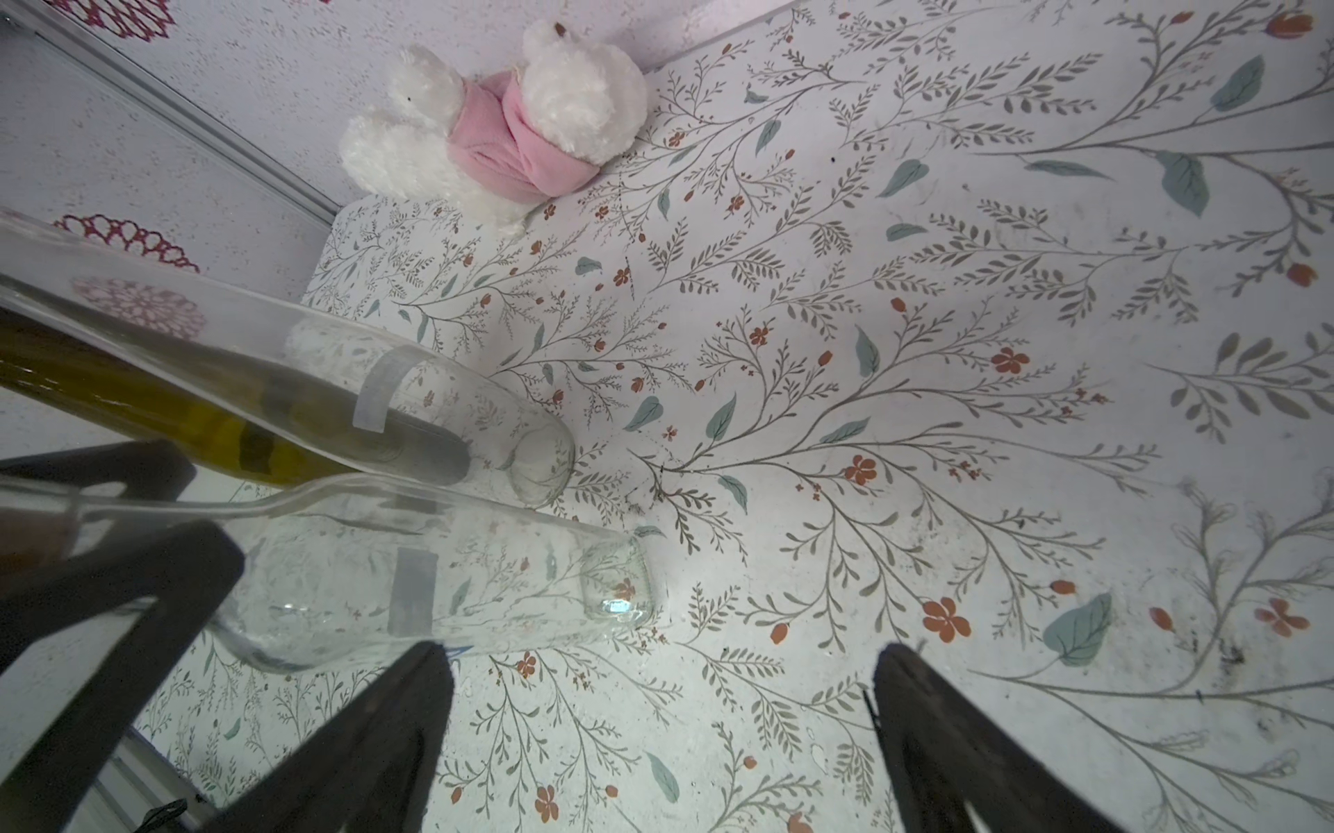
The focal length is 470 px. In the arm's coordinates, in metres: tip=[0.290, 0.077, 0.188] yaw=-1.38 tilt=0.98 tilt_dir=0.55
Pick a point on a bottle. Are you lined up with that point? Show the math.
Bottle: at (132, 414)
Spot straight below the gripper: (829, 650)
Error right in the image ≈ -0.321 m
Error up in the image ≈ 0.109 m
Image right, in the arm's axes = (cos(yaw), sin(yaw)) = (cos(-1.38), sin(-1.38)) = (0.190, -0.982)
Image up, in the arm's axes = (-sin(yaw), cos(yaw)) = (0.982, 0.190)
Move = error right * image right + error up * image up = -0.321 * (0.190, -0.982) + 0.109 * (0.982, 0.190) = (0.046, 0.336) m
Goal = tip + move = (0.290, 0.077) + (0.046, 0.336) = (0.336, 0.413) m
Distance to move = sqrt(0.046^2 + 0.336^2) = 0.339 m
Lined up (within 0.02 m)? 0.339 >= 0.02, so no
